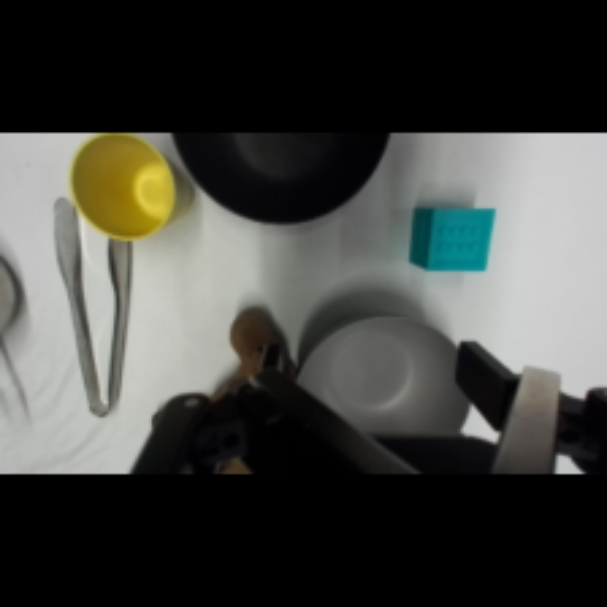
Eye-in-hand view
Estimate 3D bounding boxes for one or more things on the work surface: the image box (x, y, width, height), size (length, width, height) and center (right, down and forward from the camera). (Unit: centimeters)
teal block: [409, 209, 87, 62]; [5.9, 5.2, 5.1]; [13.6, -6.2, 31.3] cm
yellow cup: [70, 133, 122, 108]; [8.3, 7.5, 8.0]; [-13.9, -9.5, 28.9] cm

